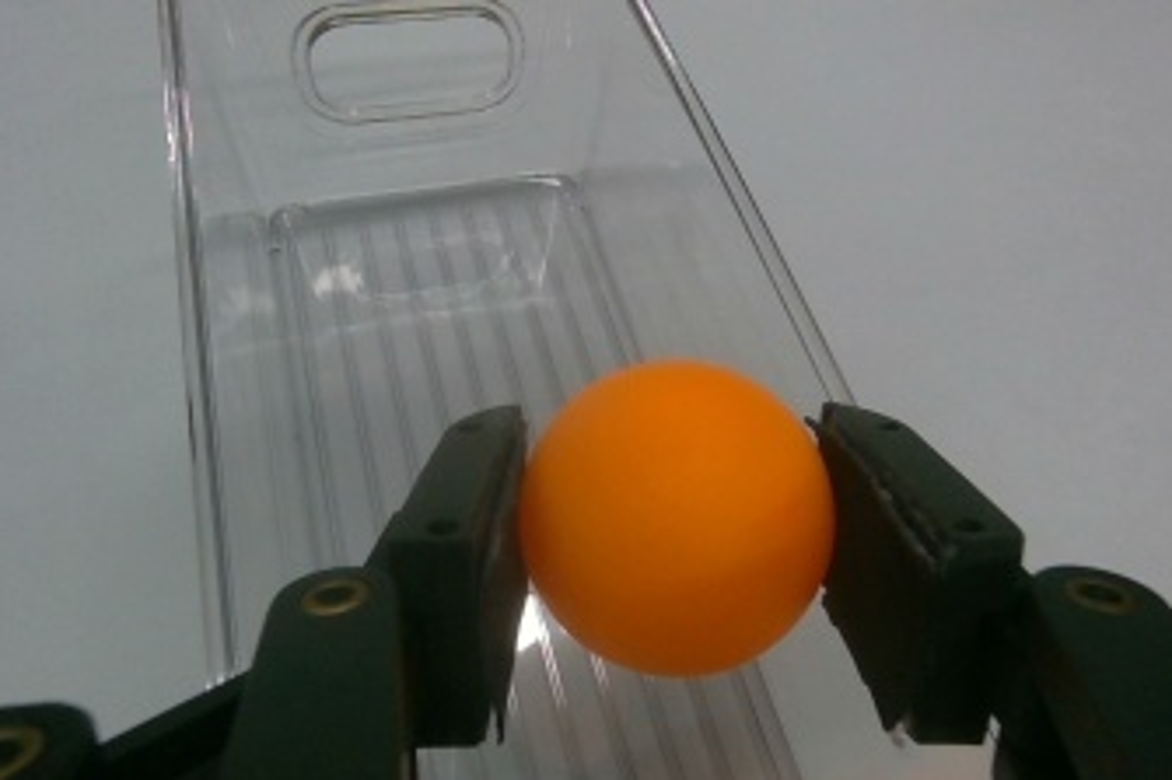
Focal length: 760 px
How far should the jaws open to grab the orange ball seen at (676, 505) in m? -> 0.036 m
